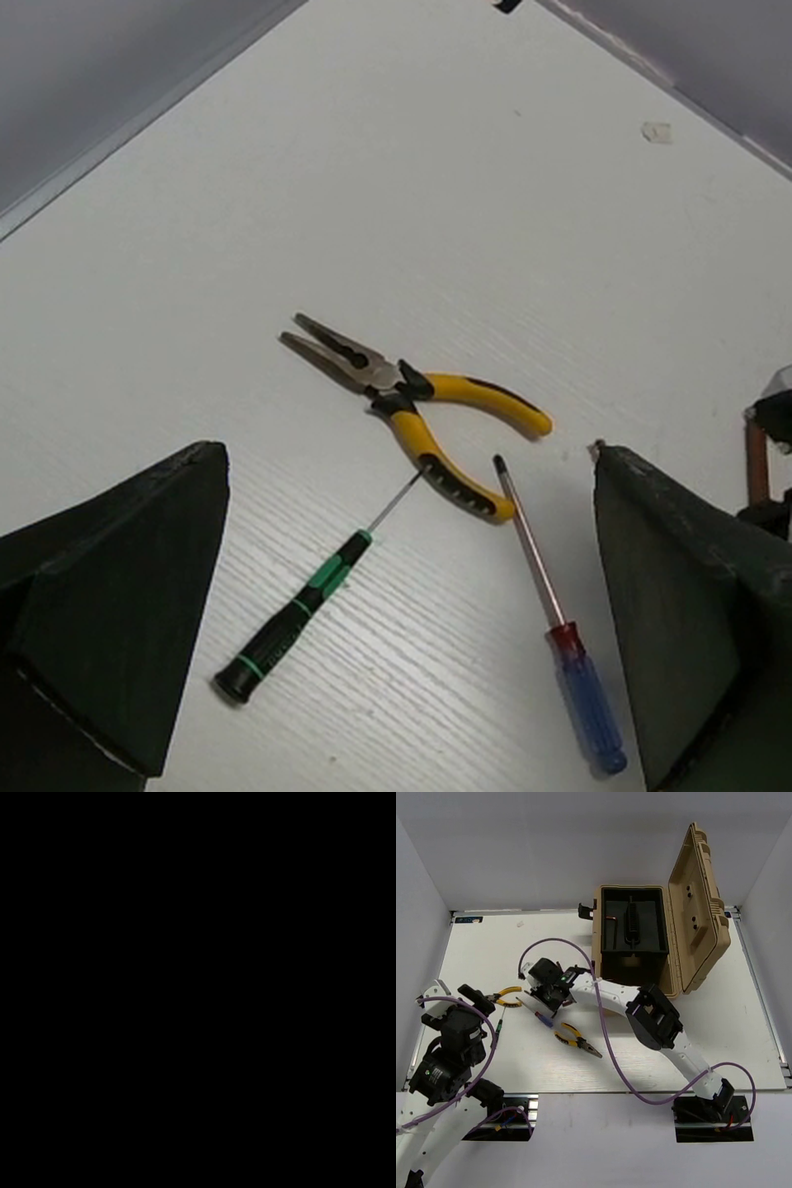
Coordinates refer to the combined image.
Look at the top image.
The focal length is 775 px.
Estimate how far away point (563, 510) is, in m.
0.442
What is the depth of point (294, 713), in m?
0.354
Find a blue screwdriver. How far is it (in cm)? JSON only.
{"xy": [569, 652], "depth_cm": 39.7}
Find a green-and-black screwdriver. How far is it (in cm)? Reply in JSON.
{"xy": [296, 614], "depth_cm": 36.3}
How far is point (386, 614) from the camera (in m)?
0.386
